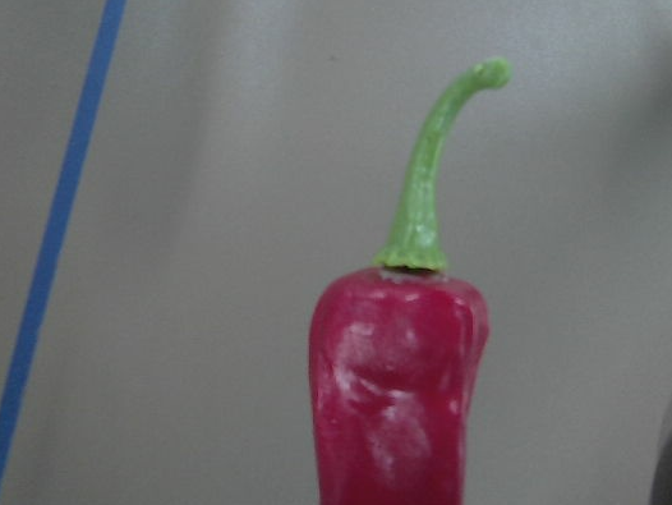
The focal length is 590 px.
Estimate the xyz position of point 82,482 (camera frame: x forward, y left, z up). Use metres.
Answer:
(0.307, 0.131, -0.119)

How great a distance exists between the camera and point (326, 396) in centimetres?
11.9

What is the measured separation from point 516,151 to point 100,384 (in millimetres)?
267

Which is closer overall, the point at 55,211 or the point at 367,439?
the point at 367,439

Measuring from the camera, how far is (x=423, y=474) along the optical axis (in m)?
0.115

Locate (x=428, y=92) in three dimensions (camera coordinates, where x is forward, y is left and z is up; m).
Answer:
(0.344, -0.054, 0.093)

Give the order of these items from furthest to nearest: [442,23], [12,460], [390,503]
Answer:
[442,23] > [12,460] > [390,503]

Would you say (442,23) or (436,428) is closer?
(436,428)

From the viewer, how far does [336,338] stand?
0.117m

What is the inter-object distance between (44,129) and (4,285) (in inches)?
3.25

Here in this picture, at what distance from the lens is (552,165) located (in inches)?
14.01

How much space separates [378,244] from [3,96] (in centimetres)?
21.2

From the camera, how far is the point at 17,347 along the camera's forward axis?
0.304m

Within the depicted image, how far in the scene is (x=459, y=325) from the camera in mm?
118

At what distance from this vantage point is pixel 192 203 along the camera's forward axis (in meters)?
0.320

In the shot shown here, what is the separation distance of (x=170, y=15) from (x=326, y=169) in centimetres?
11.7

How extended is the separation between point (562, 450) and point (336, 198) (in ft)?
0.661

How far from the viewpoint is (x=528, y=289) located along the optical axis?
1.152ft

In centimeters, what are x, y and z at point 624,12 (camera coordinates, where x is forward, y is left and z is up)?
(36.7, -17.9, 15.0)

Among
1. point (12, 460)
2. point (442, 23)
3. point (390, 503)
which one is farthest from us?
point (442, 23)

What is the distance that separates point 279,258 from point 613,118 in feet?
0.732

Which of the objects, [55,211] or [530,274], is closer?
[55,211]

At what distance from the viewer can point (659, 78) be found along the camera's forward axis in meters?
0.369
